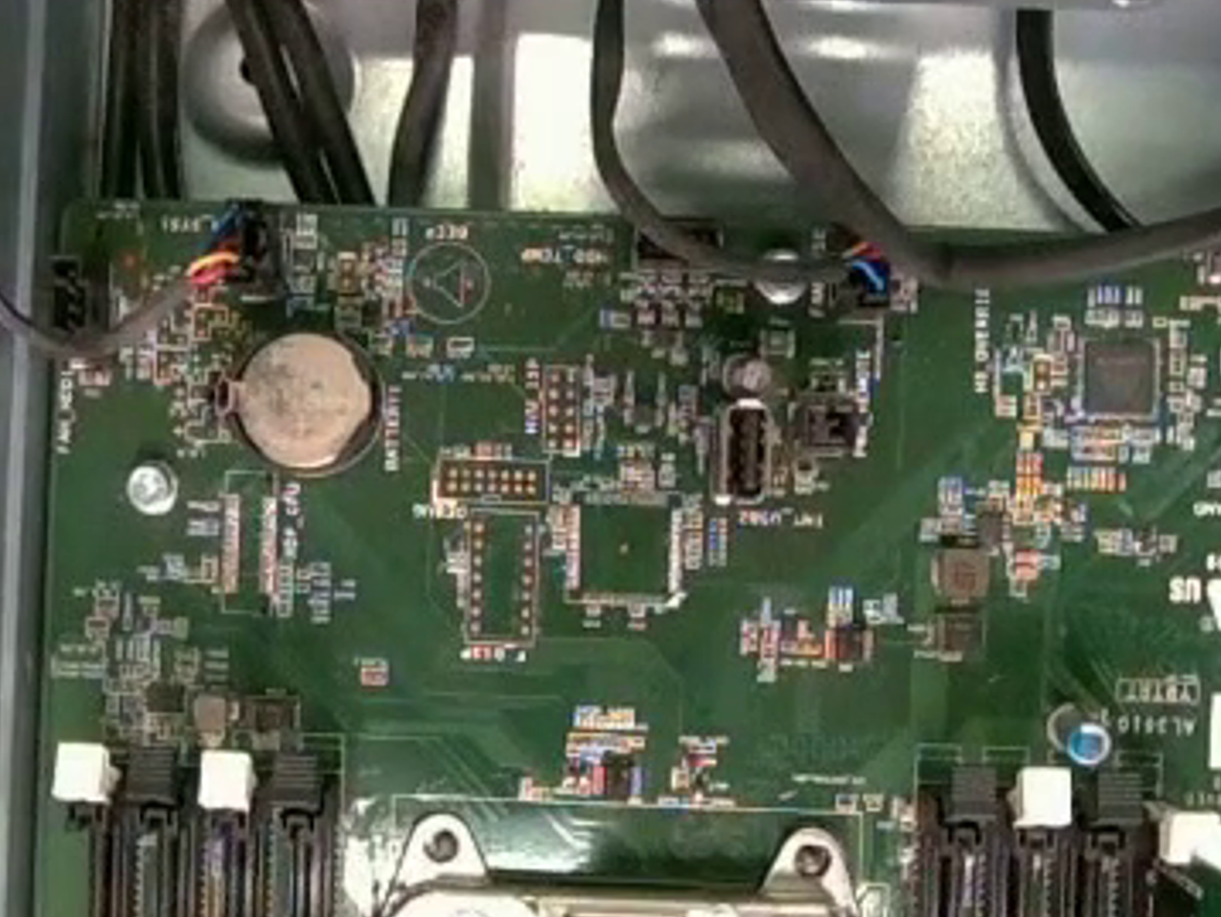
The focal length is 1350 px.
width of the coin battery in scene ... 2.1 centimetres
